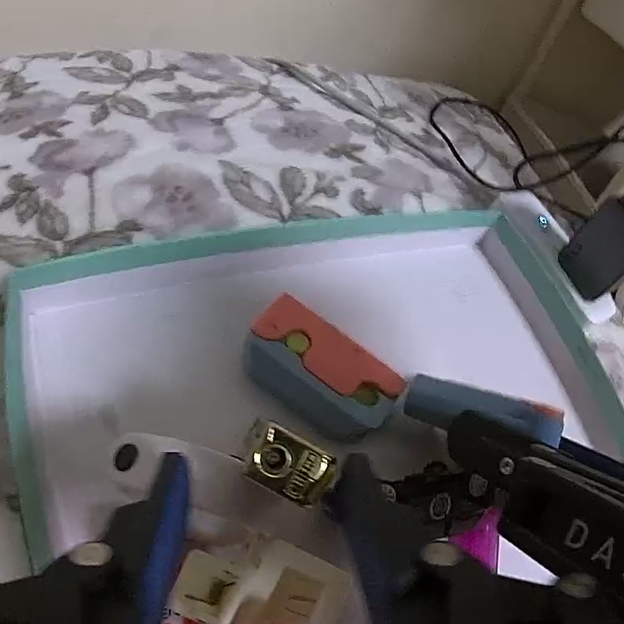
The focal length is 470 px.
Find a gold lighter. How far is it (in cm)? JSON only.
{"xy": [291, 472], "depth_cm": 11.6}
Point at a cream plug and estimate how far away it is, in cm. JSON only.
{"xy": [256, 587], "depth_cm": 13.1}
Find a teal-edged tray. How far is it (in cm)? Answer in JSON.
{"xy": [18, 402], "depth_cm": 15.6}
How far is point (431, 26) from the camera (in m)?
0.391
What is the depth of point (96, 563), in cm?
7.4
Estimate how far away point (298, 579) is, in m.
0.136
